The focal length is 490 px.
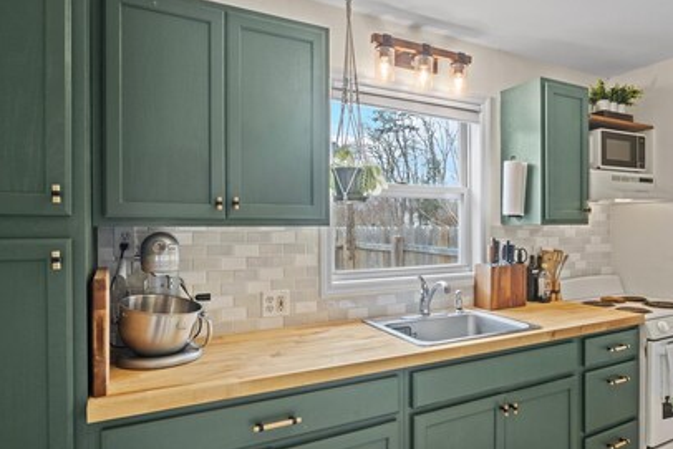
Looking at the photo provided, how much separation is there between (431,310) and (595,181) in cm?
131

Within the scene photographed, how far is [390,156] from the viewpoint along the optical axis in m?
2.73

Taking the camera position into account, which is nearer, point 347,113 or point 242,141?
point 242,141

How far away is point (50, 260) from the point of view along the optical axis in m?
1.41

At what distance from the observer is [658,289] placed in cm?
300

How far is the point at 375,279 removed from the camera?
8.54 ft

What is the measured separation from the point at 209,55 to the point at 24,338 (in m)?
1.07

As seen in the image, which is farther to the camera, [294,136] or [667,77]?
[667,77]

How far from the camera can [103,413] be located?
1.44 metres

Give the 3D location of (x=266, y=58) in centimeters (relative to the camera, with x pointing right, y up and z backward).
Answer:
(-26, 64, -195)

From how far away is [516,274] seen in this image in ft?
8.89

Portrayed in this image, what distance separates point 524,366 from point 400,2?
1798mm

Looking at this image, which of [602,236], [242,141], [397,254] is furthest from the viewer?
[602,236]

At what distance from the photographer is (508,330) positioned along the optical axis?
2.20 metres

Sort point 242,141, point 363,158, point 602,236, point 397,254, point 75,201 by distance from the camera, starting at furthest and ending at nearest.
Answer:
point 602,236, point 397,254, point 363,158, point 242,141, point 75,201

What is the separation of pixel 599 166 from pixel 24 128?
2.83 meters

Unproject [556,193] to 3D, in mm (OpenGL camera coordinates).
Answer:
(1278, 184, -2705)

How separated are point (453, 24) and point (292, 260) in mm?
1508

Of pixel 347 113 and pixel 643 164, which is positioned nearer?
pixel 347 113

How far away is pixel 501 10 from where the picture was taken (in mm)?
2366

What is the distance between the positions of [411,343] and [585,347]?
0.94 metres

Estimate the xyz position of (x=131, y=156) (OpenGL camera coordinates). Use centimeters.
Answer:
(-67, 23, -176)

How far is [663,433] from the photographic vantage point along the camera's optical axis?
7.92ft
